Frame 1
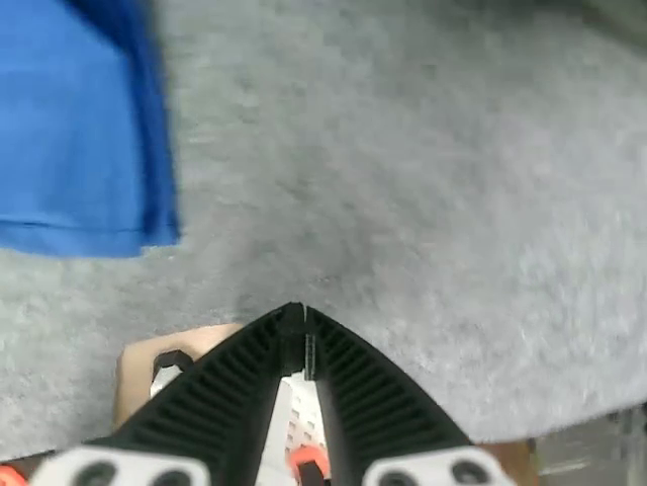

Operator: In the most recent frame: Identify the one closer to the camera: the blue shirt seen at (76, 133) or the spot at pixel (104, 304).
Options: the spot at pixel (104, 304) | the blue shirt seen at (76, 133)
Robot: the blue shirt seen at (76, 133)
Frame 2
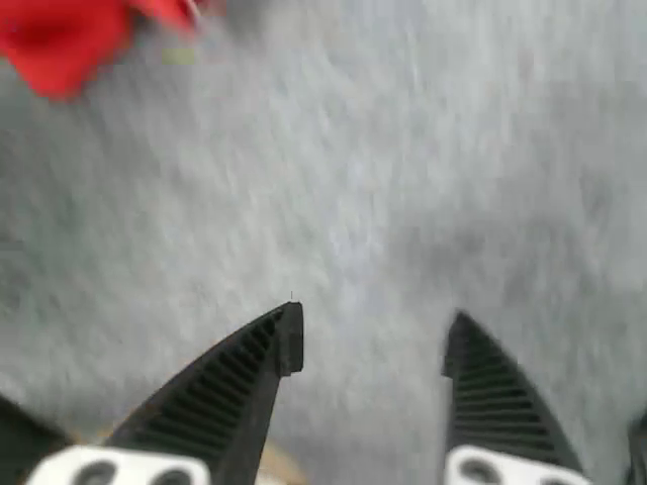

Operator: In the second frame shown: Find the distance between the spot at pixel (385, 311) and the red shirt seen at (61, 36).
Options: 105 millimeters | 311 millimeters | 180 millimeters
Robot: 180 millimeters
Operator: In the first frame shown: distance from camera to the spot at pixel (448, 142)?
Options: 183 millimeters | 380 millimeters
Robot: 183 millimeters
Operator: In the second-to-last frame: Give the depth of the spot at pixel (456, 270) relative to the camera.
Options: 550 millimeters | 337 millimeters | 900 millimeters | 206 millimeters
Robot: 206 millimeters
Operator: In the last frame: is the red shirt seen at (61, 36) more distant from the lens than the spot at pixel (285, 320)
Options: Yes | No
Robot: Yes
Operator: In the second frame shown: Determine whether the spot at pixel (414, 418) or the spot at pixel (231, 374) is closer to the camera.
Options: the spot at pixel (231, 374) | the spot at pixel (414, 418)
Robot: the spot at pixel (231, 374)
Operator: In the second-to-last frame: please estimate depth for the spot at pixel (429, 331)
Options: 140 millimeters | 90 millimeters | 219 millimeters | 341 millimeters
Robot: 219 millimeters
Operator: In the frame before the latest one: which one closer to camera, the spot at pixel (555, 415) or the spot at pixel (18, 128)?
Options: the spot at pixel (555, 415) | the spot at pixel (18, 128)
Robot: the spot at pixel (18, 128)
